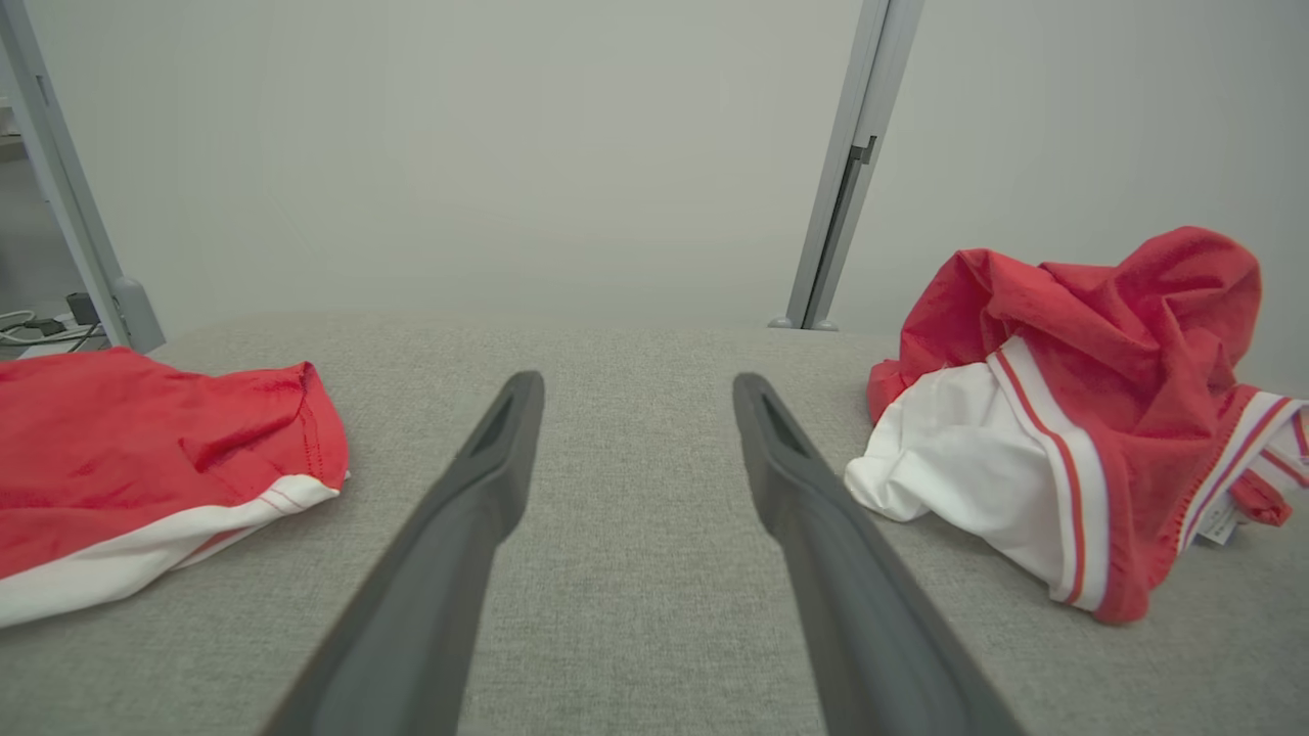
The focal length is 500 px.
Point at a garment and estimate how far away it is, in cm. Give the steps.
Location: (1075, 430)
Opposite edges: (1020, 564), (1186, 228)
Size in the image = √((1186 - 1020)² + (564 - 228)²) = 375 px
Actual size ≈ 16.5 cm
Distance from the camera = focal length × actual size / size in the image = 500 × 16.5 / 375 = 22.0 cm
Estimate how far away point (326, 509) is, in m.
0.228
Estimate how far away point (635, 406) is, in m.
0.314
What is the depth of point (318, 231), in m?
0.678
